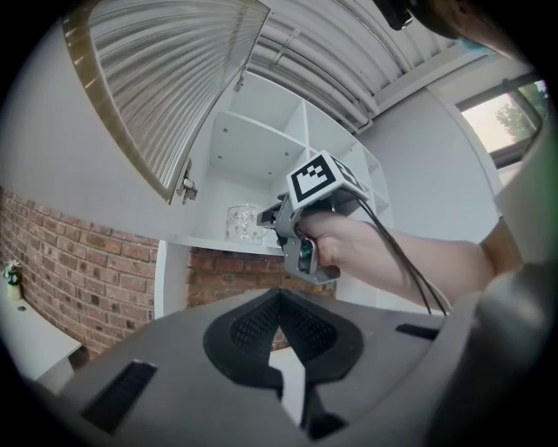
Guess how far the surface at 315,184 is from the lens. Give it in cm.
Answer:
Its depth is about 14.8 centimeters.
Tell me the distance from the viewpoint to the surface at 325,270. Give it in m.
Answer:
It's roughly 0.178 meters from the lens.
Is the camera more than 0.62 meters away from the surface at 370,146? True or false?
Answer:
true
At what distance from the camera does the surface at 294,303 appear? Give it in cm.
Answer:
Looks like 8.6 centimeters.
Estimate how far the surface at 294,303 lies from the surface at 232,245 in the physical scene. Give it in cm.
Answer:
Around 17.2 centimeters, point to point.
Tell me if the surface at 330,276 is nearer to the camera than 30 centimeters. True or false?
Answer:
true
